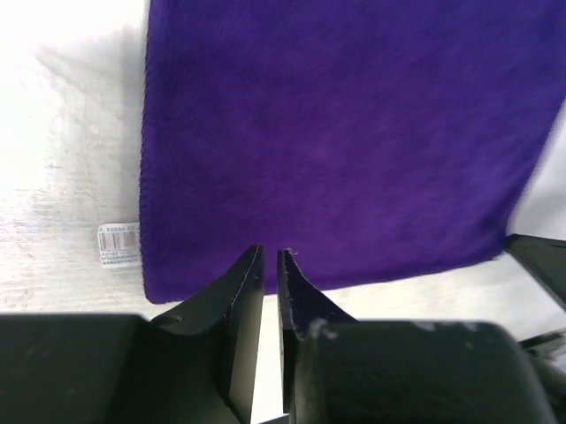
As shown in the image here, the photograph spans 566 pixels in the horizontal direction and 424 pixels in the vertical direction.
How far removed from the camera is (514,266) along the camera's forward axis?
13.80 inches

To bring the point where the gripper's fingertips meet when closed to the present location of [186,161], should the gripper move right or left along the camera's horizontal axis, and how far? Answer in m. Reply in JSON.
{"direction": "left", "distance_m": 0.038}

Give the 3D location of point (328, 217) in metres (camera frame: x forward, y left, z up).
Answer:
(0.210, -0.029, -0.001)

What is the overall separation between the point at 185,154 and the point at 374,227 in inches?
5.26

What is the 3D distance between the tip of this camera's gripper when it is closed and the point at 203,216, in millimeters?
45

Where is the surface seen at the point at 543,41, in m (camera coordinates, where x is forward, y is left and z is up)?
(0.225, -0.171, 0.114)

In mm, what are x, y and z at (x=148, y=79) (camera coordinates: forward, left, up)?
(138, 53, 55)

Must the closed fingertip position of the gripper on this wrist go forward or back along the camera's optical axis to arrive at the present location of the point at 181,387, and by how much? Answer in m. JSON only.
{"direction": "back", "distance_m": 0.098}

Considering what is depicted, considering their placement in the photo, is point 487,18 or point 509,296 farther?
point 509,296

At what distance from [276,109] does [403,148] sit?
90 mm

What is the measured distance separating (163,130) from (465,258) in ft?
0.861

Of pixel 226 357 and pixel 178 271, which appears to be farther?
pixel 178 271

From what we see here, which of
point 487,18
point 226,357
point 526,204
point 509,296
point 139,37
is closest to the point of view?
point 226,357

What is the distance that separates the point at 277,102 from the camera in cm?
16.4

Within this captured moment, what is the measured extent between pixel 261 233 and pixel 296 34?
103mm

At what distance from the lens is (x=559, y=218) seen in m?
0.351

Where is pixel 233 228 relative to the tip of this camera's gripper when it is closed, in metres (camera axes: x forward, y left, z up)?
(0.038, 0.020, 0.010)

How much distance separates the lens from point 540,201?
0.323 m

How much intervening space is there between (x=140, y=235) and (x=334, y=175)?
0.107 meters

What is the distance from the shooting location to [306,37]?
0.157 m

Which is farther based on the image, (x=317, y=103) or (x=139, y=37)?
(x=317, y=103)

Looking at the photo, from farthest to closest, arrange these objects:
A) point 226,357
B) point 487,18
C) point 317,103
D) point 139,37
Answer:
point 487,18
point 317,103
point 139,37
point 226,357

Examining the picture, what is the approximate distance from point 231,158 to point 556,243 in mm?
234

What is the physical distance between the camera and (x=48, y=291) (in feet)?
0.522

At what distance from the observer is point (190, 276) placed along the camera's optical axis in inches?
7.34

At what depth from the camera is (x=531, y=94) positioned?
24.0 centimetres

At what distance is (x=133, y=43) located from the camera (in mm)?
135
